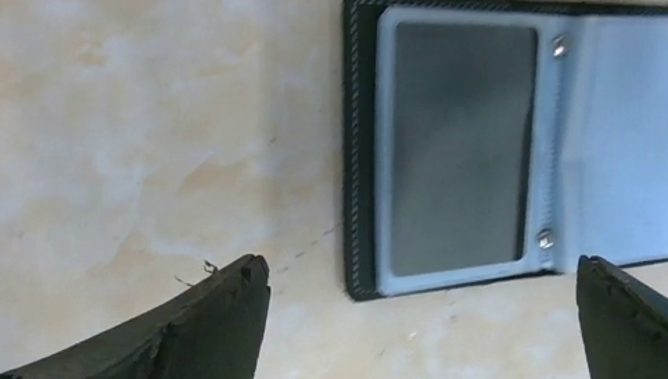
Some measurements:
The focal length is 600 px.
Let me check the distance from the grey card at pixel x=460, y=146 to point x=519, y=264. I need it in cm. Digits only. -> 5.3
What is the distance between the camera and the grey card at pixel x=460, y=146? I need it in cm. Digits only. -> 20.1
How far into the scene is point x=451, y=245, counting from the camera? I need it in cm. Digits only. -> 21.0
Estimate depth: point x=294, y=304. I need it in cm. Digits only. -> 21.3
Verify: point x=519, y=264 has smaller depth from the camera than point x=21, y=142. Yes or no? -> No
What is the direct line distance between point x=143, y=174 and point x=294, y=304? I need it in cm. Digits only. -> 6.6
